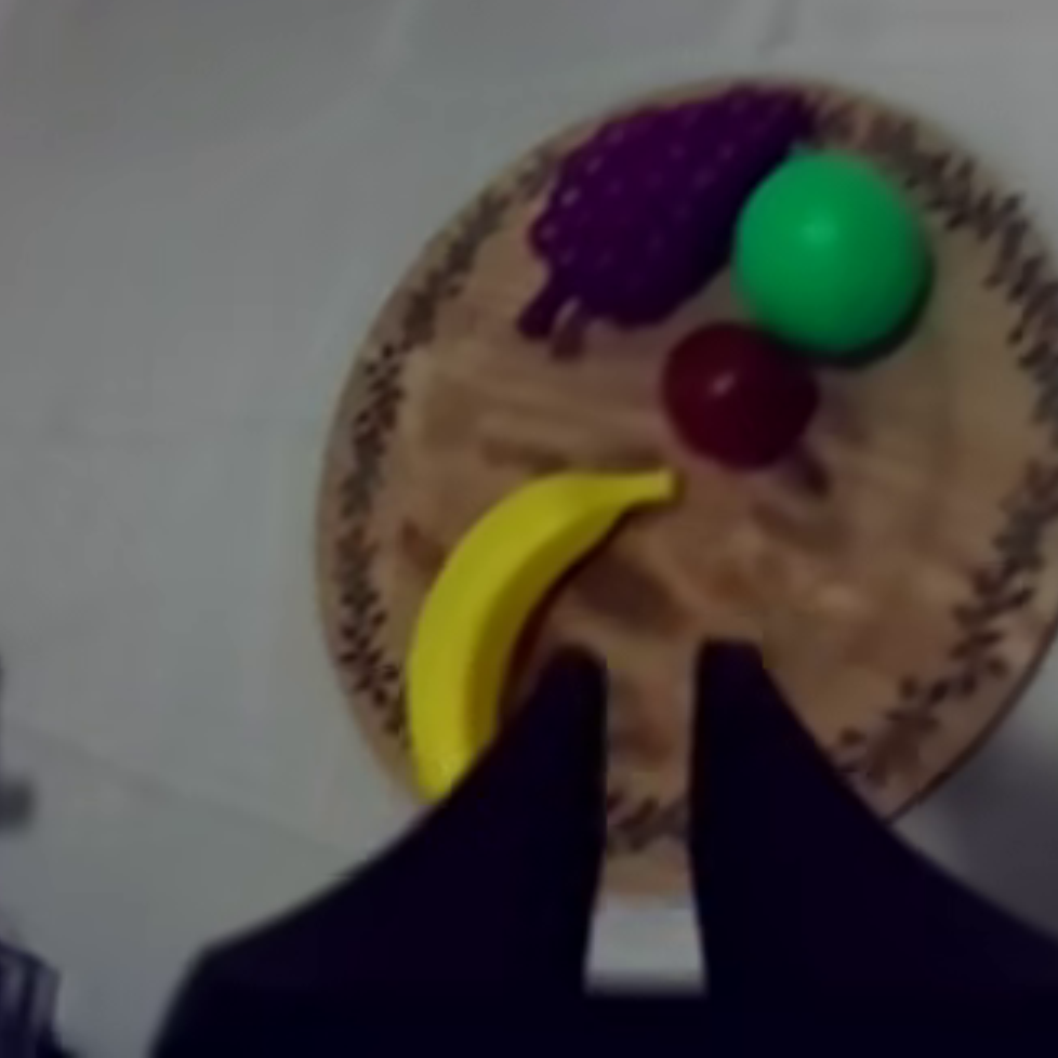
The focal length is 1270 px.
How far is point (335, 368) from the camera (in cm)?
54.3
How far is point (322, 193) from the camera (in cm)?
58.6
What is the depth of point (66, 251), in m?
0.68
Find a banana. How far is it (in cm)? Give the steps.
Location: (491, 602)
Edge pixels: (405, 733), (603, 472)
Span in the image = sqrt((603 - 405)^2 + (733 - 472)^2) = 328 px
Actual span ≈ 11.3 cm
Depth = focal length * actual span / span in the image = 1270 * 11.3 / 328 = 43.8 cm
